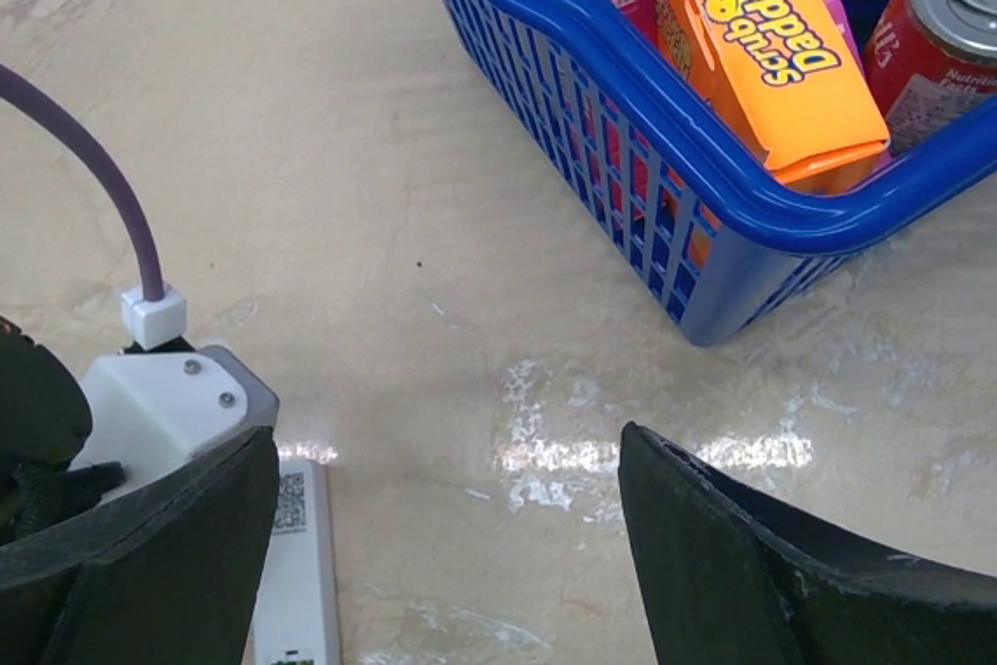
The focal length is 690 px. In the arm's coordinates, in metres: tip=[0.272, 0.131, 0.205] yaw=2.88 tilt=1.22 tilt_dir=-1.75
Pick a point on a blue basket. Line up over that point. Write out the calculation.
Blue basket: at (631, 178)
Where the gripper would land: (540, 527)
Gap right in the image: about 0.049 m
Gap up in the image: about 0.108 m
Image right, in the arm's axes = (cos(yaw), sin(yaw)) = (cos(2.88), sin(2.88)) = (-0.966, 0.259)
Image up, in the arm's axes = (-sin(yaw), cos(yaw)) = (-0.259, -0.966)
Move = gap right * image right + gap up * image up = 0.049 * (-0.966, 0.259) + 0.108 * (-0.259, -0.966) = (-0.075, -0.092) m
New position = tip + move = (0.272, 0.131) + (-0.075, -0.092) = (0.197, 0.039) m
Length of the move = sqrt((-0.075)^2 + (-0.092)^2) = 0.119 m
Already lined up (within 0.02 m)? 0.119 >= 0.02, so no
